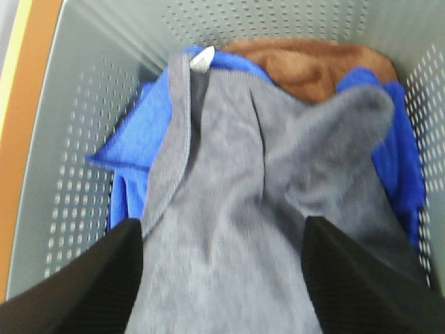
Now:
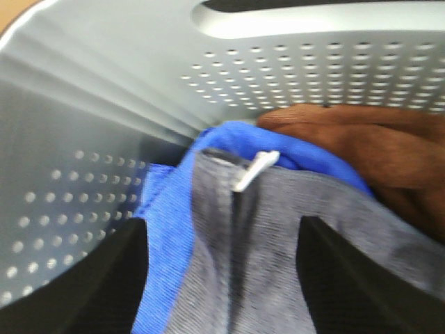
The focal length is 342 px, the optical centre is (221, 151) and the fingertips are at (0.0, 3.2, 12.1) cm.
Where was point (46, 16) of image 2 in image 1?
out of view
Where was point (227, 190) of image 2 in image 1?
[187, 69]
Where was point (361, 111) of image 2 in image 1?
[270, 41]
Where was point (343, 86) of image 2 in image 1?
[256, 26]
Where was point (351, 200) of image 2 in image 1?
[259, 84]
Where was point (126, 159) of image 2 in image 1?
[128, 74]
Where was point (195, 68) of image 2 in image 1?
[168, 9]
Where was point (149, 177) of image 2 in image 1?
[143, 91]
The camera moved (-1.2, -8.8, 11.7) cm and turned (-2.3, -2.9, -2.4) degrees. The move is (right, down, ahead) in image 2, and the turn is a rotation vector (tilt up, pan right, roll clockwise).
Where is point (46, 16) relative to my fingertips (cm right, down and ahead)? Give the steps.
In image 1: out of view, so can't triangulate
Estimated depth ≈ 11.5 cm
Right of the camera = (x - centre x) * depth / focal length = (46 - 221) * 11.5 / 342 = -5.9 cm
Down from the camera = (y - centre y) * depth / focal length = (16 - 151) * 11.5 / 342 = -4.5 cm
Offset = (right, down, depth) - fingertips = (-5.9, -4.5, 11.5) - (0.0, 3.2, 12.1) = (-5.9, -7.7, -0.6) cm
Would closing now pinch that exact spot? no
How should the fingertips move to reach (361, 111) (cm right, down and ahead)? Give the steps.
In image 1: (270, 41)
Lens distortion: small
Without the rotation = (270, 41) rotated by (2.3, 2.9, 2.4) degrees = (294, 27)
Parallax in y = 27 - 111 = -84 px
Pixels from centre = 27 - 151 = -124 px
Depth = (focal length * move down - pixels from centre * move ahead) / parallax = (342 * (-8.8) - (-124) * 11.7) / (-84) = (-3009.6 - (-1450.8)) / (-84) = -1558.8 / (-84) = 18.6 cm
Right of the camera = (x - centre x) * depth / focal length = (361 - 221) * 18.6 / 342 = 7.6 cm
Down from the camera = (y - centre y) * depth / focal length = (111 - 151) * 18.6 / 342 = -2.2 cm
Offset = (right, down, depth) - fingertips = (7.6, -2.2, 18.6) - (0.0, 3.2, 12.1) = (7.6, -5.4, 6.5) cm
Would closing now pinch that exact spot? no
